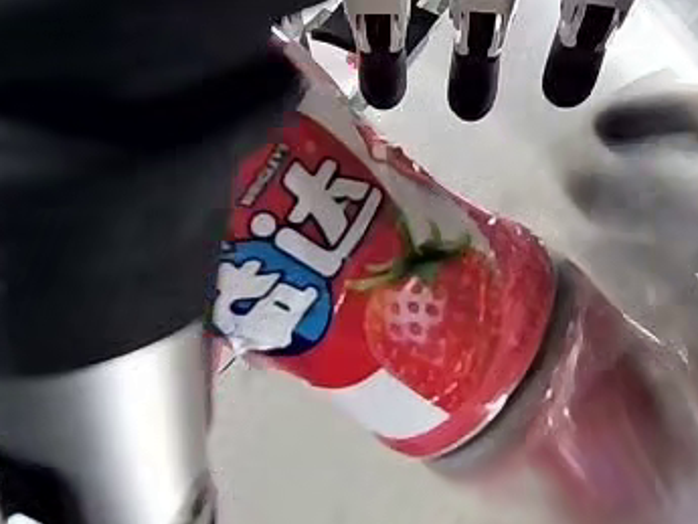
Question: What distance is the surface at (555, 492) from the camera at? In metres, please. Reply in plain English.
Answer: Around 0.189 metres.

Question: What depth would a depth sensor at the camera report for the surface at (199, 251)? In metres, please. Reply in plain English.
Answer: Approximately 0.069 metres.

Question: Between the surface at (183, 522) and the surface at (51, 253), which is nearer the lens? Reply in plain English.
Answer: the surface at (51, 253)

